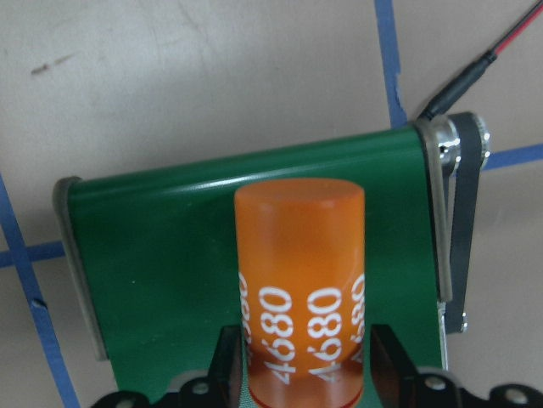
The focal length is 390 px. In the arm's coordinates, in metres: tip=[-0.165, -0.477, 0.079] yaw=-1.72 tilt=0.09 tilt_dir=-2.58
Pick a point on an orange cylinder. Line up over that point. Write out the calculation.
Orange cylinder: pixel (299, 225)
Where the gripper would land: (304, 346)
Offset right in the picture ≈ -0.006 m
Offset up in the picture ≈ 0.059 m
Picture right, in the arm's axes = (cos(yaw), sin(yaw)) = (cos(-1.72), sin(-1.72)) = (-0.149, -0.989)
Picture up, in the arm's axes = (-sin(yaw), cos(yaw)) = (0.989, -0.149)
Move = offset right * picture right + offset up * picture up = -0.006 * (-0.149, -0.989) + 0.059 * (0.989, -0.149) = (0.059, -0.003) m
Target = tip + move = (-0.165, -0.477) + (0.059, -0.003) = (-0.106, -0.480) m
Distance to move = sqrt(0.059^2 + (-0.003)^2) = 0.059 m
Lined up before moving (within 0.02 m)? 0.059 >= 0.02, so no
